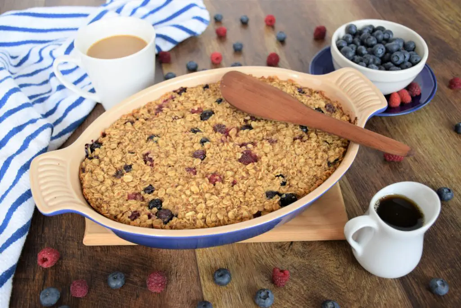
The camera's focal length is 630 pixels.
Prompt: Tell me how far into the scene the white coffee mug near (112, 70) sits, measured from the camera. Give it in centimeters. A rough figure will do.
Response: About 68cm.

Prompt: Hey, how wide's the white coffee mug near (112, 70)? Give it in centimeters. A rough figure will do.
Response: About 11cm.

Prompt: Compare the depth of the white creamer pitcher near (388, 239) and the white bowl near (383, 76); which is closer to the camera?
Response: The white creamer pitcher.

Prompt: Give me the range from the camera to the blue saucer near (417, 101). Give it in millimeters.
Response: About 723mm.

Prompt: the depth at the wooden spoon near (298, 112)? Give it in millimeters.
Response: About 630mm.

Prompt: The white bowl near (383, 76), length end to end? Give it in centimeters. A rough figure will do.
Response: About 11cm.

